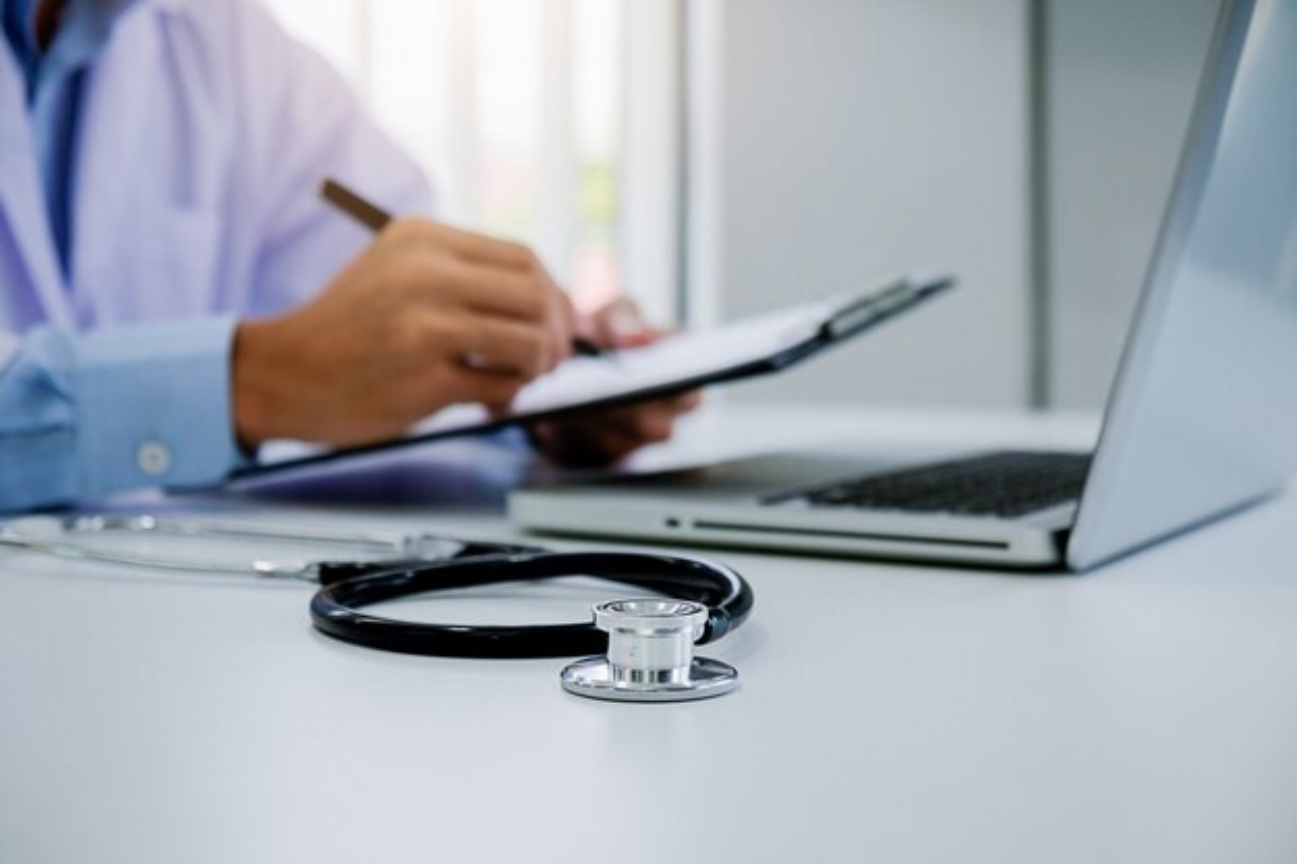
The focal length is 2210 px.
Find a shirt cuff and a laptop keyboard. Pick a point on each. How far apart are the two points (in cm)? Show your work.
Shirt cuff: pixel (154, 407), depth ≈ 83.6 cm
Laptop keyboard: pixel (958, 485), depth ≈ 75.6 cm
Offset across the image ≈ 29.4 cm
Depth offset = 83.6 - 75.6 = 8.0 cm
Total distance = √(offset across the image² + depth offset²) = √(29.4² + 8.0²) = 30.5 cm
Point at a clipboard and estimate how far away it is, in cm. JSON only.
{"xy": [643, 369], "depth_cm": 89.4}
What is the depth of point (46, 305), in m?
0.989
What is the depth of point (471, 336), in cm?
81.0
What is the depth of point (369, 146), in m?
1.213
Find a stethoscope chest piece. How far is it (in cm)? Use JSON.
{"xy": [649, 655], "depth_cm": 53.7}
